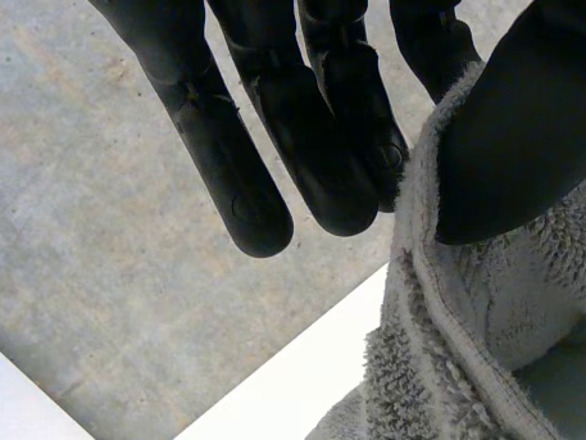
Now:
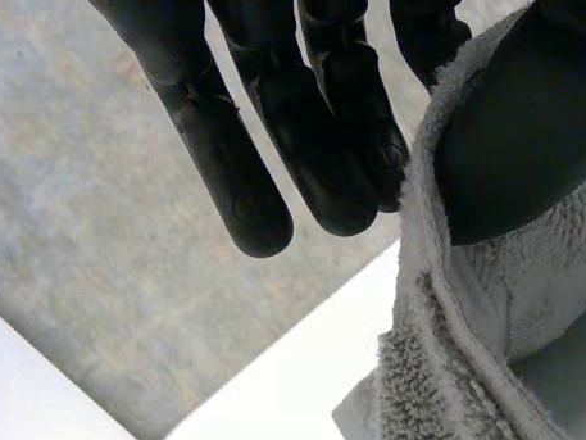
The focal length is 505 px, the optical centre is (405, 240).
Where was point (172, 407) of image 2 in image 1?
[159, 427]
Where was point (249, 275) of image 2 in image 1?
[242, 289]
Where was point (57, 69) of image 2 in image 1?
[45, 76]
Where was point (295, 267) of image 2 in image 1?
[290, 281]
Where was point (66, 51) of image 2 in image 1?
[55, 57]
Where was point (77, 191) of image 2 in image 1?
[64, 201]
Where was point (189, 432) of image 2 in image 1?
out of view
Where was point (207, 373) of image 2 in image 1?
[196, 392]
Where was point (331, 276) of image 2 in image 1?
[327, 291]
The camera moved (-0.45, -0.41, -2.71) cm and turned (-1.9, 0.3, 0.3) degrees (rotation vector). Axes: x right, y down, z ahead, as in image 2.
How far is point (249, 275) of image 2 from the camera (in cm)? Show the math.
Same point in image 1: (242, 289)
Lens distortion: small
Without the rotation = (242, 289) rotated by (1.9, -0.3, -0.3) degrees = (240, 273)
Shift in x = 240 − 249 = -9 px, too small to triangulate
Estimated depth ≈ 71.8 cm
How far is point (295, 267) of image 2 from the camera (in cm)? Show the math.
Same point in image 1: (290, 281)
Lens distortion: small
Without the rotation = (290, 281) rotated by (1.9, -0.3, -0.3) degrees = (288, 265)
Shift in x = 288 − 295 = -7 px, too small to triangulate
Estimated depth ≈ 73.6 cm
